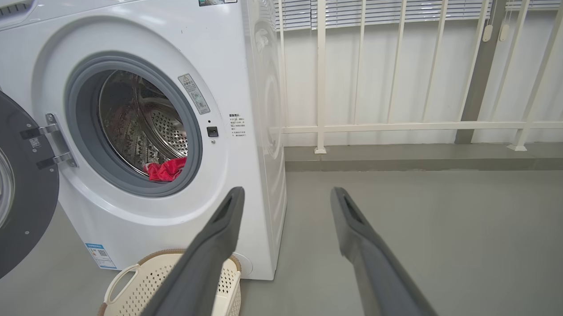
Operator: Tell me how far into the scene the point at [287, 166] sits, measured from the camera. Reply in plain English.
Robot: It's roughly 126.3 centimetres from the lens.
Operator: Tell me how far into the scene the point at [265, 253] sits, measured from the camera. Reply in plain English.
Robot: It's roughly 56.9 centimetres from the lens.
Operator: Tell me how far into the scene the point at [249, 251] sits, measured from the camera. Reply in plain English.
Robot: It's roughly 57.4 centimetres from the lens.
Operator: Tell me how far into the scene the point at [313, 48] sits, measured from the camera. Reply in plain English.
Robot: It's roughly 115.6 centimetres from the lens.
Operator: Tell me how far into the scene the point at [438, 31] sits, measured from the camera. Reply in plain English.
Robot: It's roughly 106.5 centimetres from the lens.
